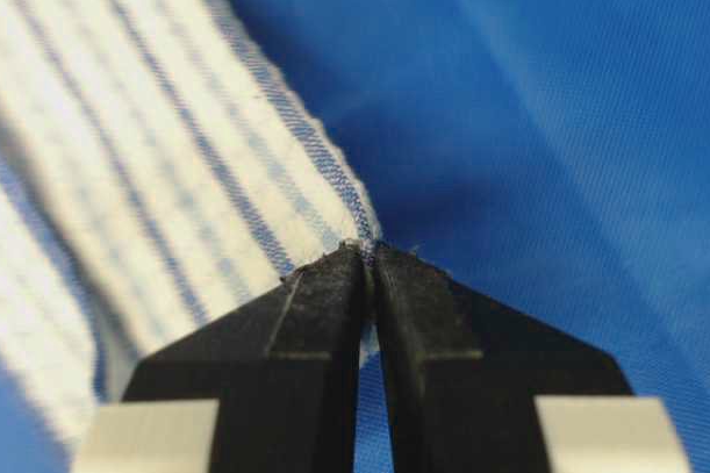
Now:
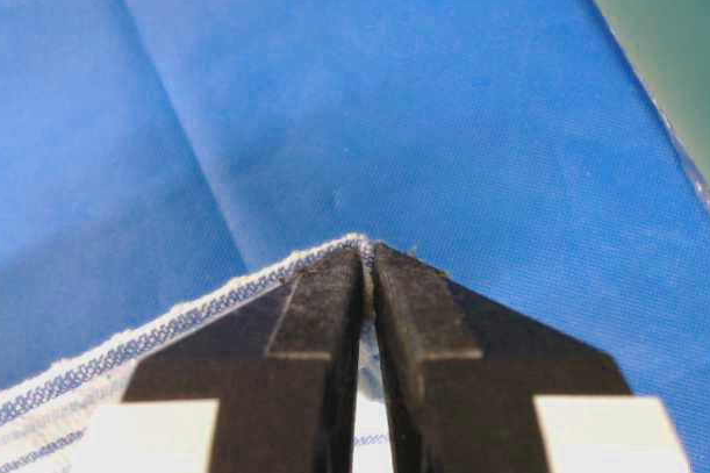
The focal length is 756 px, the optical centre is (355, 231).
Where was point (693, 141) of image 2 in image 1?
out of view
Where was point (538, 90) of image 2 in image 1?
out of view
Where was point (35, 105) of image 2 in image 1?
out of view
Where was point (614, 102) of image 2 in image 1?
out of view
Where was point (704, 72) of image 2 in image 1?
out of view
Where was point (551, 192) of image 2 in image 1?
out of view
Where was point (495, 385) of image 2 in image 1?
on the gripper
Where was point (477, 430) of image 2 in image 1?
on the gripper
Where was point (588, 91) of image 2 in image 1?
out of view
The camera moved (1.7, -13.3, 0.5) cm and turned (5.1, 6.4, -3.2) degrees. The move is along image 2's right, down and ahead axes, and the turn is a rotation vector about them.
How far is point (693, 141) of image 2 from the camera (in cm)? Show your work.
In image 1: out of view, so can't triangulate
Depth by eye: about 28.0 cm
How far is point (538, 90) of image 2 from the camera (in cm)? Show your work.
In image 1: out of view, so can't triangulate
Depth by eye: about 28.4 cm
